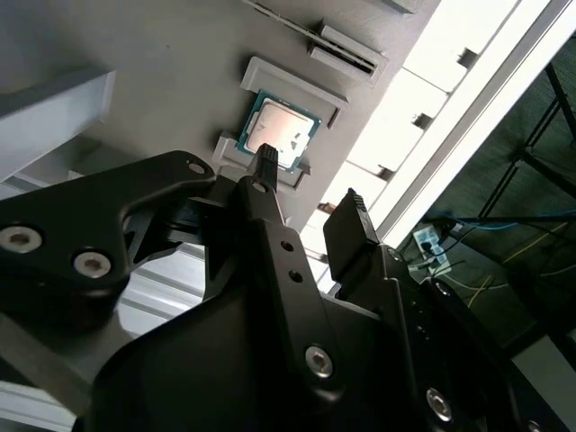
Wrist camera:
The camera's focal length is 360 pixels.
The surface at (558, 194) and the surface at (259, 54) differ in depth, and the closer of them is the surface at (259, 54).
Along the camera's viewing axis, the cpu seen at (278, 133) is 201 millimetres out.
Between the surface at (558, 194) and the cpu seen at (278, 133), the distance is 1297 millimetres.
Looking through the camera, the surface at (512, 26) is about 187 millimetres away.
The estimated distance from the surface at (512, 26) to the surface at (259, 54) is 135 millimetres.
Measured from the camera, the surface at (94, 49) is 192 millimetres away.
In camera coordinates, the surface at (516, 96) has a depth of 205 millimetres.
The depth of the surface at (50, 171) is 231 millimetres.
